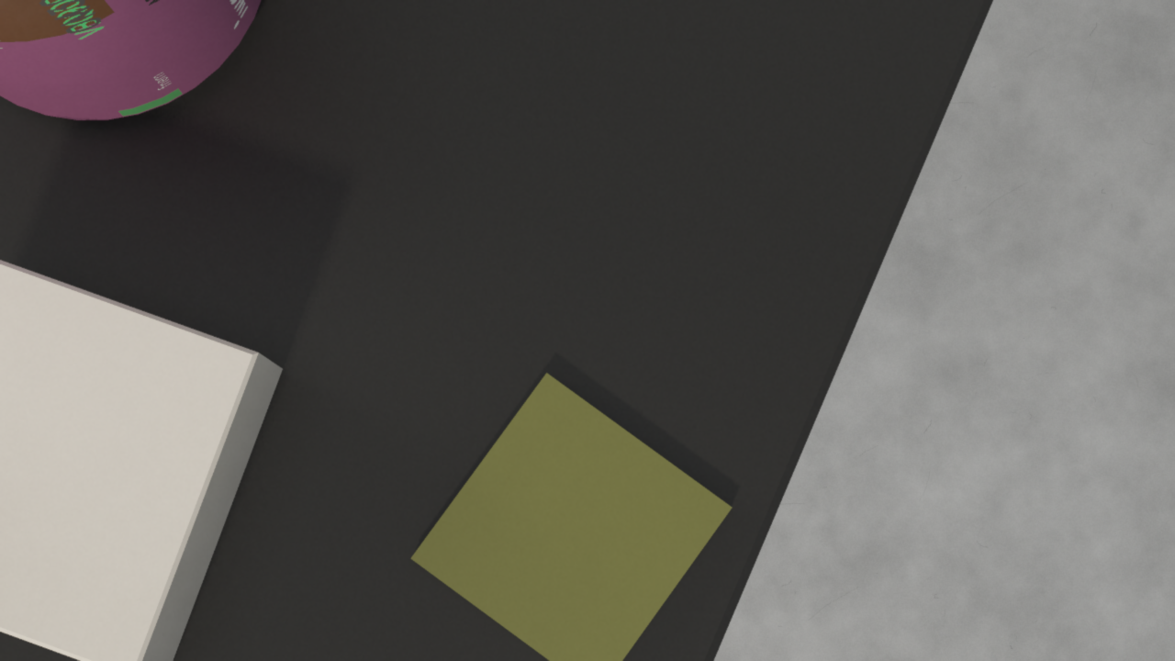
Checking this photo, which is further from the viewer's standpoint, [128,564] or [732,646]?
[732,646]

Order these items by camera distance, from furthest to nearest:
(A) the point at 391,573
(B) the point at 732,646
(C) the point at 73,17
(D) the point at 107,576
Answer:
(B) the point at 732,646 > (A) the point at 391,573 > (D) the point at 107,576 > (C) the point at 73,17

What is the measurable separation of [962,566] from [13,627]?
1003 millimetres

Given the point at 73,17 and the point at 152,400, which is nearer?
the point at 73,17

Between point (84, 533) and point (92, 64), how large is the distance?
88 mm

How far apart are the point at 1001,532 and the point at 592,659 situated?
949 mm

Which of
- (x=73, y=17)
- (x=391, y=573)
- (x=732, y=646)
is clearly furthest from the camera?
(x=732, y=646)

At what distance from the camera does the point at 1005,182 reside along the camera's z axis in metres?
1.36

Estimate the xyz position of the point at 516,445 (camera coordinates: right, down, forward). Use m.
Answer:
(-0.015, 0.024, 0.428)

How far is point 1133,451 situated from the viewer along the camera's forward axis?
1.34 meters

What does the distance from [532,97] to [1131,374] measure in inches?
38.45

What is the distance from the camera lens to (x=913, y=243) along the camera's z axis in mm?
1354

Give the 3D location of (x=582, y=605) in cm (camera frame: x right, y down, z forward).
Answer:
(-0.1, 5.6, 42.5)

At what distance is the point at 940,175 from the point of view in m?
1.36

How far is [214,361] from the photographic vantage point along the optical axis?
399 millimetres

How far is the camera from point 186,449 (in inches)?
15.65

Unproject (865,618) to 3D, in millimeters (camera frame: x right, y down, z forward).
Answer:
(176, 182, 1327)

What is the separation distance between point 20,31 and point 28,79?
0.04 meters

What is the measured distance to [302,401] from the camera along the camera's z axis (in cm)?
43.3

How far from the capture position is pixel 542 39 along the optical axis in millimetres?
442

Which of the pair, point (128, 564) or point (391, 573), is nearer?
point (128, 564)

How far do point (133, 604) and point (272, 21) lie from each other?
0.13m

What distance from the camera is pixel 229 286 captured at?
0.44 m
